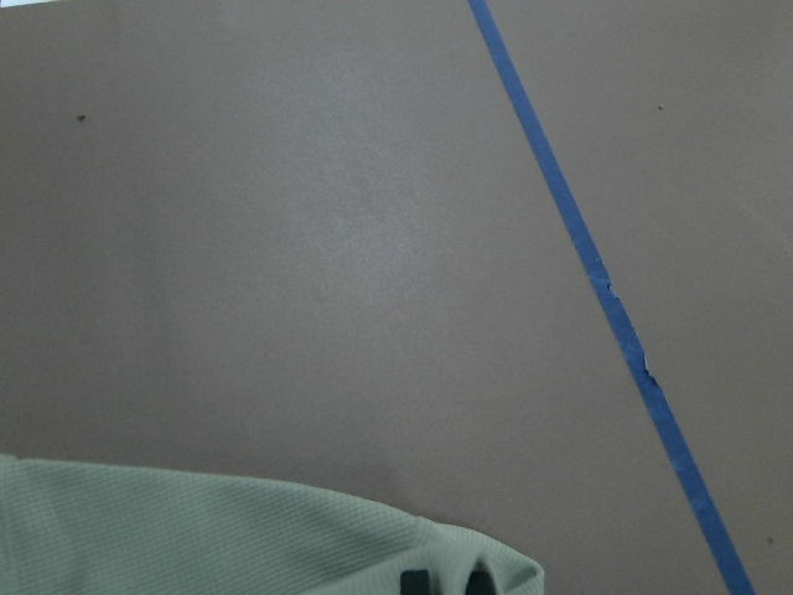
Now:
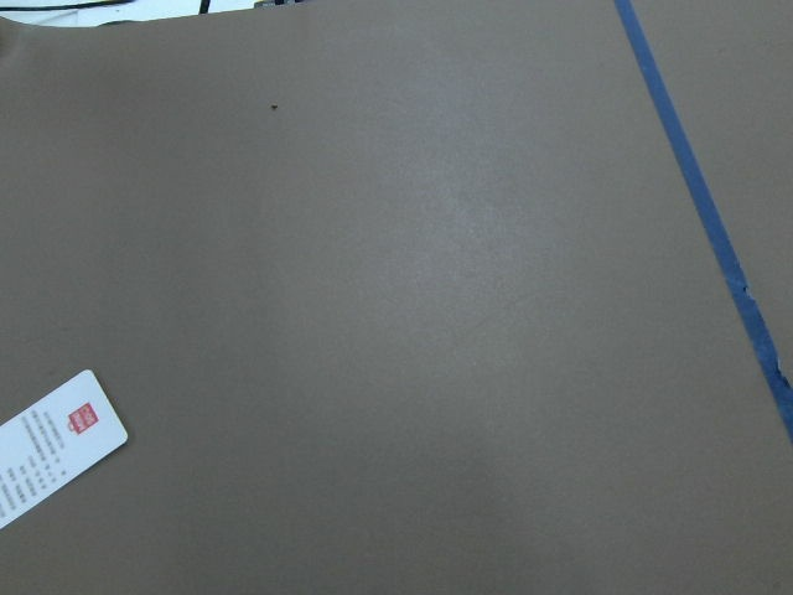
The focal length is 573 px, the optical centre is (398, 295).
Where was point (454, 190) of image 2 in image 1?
[299, 202]
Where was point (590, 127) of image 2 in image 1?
[443, 123]
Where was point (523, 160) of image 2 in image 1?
[374, 164]
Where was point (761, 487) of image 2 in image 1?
[637, 497]
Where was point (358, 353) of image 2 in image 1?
[196, 404]
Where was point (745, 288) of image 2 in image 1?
[608, 285]
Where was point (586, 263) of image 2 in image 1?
[447, 273]
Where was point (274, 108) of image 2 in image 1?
[82, 119]
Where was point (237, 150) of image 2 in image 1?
[37, 172]
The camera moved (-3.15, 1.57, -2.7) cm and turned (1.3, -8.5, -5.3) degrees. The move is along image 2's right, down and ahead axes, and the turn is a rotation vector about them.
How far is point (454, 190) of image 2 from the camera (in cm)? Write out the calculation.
Match in image 1: (299, 202)
Lens distortion: small
With the camera's turn undone = (299, 202) rotated by (-1.3, 8.5, 5.3) degrees = (393, 212)
Parallax in x = 393 - 454 = -61 px
Pixels from centre = 393 - 398 = -5 px
Depth = (focal length * move right - pixels from centre * move ahead) / parallax = (573 * (-3.15) - (-5) * (-2.7)) / (-61) = (-1804.95 - 13.5) / (-61) = -1818.45 / (-61) = 29.8 cm
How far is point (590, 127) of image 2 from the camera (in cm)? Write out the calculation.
Match in image 1: (443, 123)
Lens distortion: small
With the camera's turn undone = (443, 123) rotated by (-1.3, 8.5, 5.3) degrees = (545, 142)
Parallax in x = 545 - 590 = -45 px
Pixels from centre = 545 - 398 = 147 px
Depth = (focal length * move right - pixels from centre * move ahead) / parallax = (573 * (-3.15) - 147 * (-2.7)) / (-45) = (-1804.95 - (-396.9)) / (-45) = -1408.05 / (-45) = 31.3 cm
